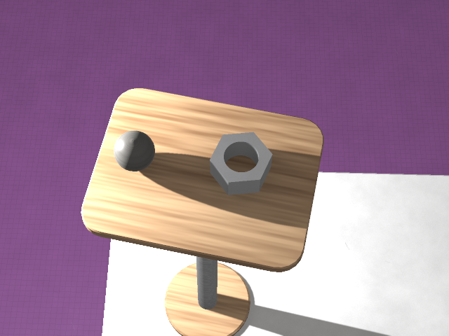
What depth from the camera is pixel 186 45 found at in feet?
6.459

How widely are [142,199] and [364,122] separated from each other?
132.3 centimetres

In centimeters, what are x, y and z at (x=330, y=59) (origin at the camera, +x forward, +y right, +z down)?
(195.6, 24.0, -24.8)

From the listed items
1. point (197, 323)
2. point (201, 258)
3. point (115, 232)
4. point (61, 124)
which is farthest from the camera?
point (61, 124)

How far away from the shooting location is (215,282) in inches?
31.69

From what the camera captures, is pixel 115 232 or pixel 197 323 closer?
pixel 115 232

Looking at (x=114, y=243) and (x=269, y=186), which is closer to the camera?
(x=269, y=186)

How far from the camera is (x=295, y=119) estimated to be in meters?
0.645

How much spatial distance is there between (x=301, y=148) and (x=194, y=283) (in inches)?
11.42

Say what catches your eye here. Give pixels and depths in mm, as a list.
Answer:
- ball [134,150]: 599 mm

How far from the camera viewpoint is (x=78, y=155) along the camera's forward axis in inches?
72.09

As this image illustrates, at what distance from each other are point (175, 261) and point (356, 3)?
1.287m

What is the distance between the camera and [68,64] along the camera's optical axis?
194.0cm

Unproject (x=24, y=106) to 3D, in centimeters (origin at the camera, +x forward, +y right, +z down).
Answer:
(188.8, -43.9, -13.6)

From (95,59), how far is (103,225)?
54.80 inches

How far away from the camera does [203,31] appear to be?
1.989m

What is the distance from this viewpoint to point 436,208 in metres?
0.928

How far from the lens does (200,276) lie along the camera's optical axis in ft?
2.581
